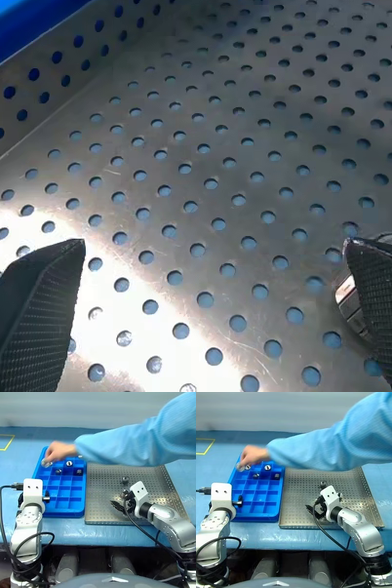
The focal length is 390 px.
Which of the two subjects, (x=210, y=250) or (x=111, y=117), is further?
(x=111, y=117)

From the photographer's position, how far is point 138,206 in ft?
0.619

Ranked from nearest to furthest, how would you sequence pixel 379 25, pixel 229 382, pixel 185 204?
pixel 229 382, pixel 185 204, pixel 379 25

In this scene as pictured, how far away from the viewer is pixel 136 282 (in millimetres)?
167

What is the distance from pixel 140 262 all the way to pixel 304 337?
76mm

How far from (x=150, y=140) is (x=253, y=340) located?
4.57 inches

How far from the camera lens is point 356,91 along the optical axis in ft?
0.752

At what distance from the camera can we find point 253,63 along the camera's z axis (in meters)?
0.245

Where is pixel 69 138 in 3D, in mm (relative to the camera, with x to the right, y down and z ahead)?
(-71, -32, 214)

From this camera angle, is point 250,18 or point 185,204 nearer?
point 185,204

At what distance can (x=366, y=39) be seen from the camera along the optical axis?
254 mm

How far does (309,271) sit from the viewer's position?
16.8 centimetres

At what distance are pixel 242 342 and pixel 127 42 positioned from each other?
19.6 cm

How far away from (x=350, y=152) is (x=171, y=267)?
11.1 centimetres

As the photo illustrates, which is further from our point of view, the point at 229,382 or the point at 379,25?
the point at 379,25

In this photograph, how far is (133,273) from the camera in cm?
16.9

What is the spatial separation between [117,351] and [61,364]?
0.072 m

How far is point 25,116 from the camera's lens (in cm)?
21.1

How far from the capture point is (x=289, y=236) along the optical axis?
0.584ft

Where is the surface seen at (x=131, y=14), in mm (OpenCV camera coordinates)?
(-40, -113, 241)

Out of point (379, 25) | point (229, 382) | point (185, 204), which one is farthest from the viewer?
point (379, 25)

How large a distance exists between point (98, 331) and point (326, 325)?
92 millimetres

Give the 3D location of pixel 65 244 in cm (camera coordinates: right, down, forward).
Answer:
(-3.2, 1.2, 9.2)
